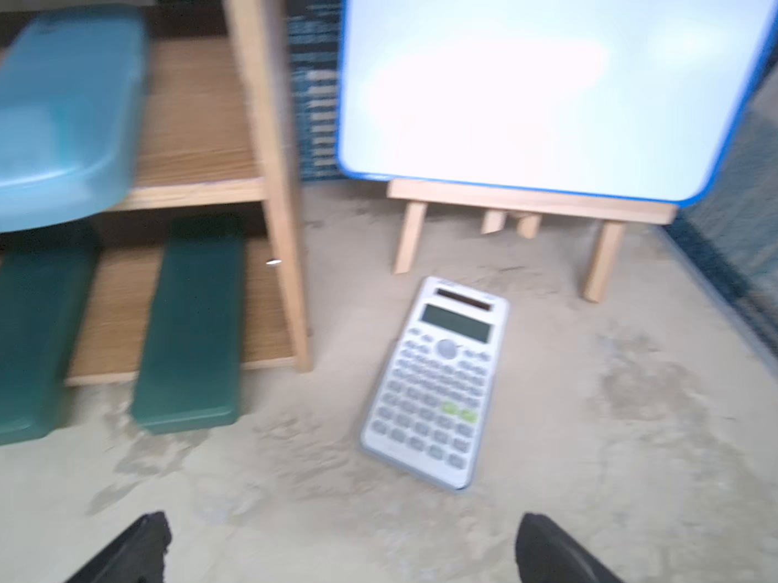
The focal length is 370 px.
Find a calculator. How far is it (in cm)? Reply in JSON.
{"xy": [438, 383], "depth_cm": 29.4}
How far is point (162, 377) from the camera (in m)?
0.272
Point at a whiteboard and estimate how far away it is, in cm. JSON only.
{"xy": [534, 92], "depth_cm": 28.7}
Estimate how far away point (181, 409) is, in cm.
25.7
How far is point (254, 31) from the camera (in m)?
0.133
